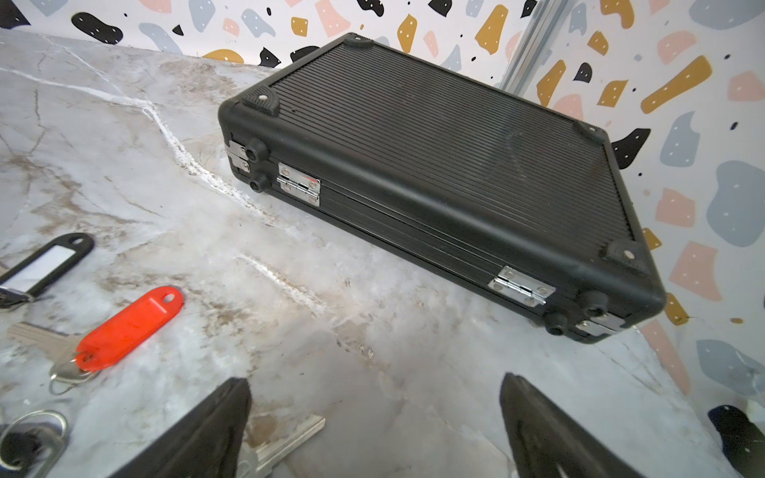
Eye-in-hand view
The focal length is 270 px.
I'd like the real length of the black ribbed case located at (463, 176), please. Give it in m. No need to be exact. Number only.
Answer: 0.28
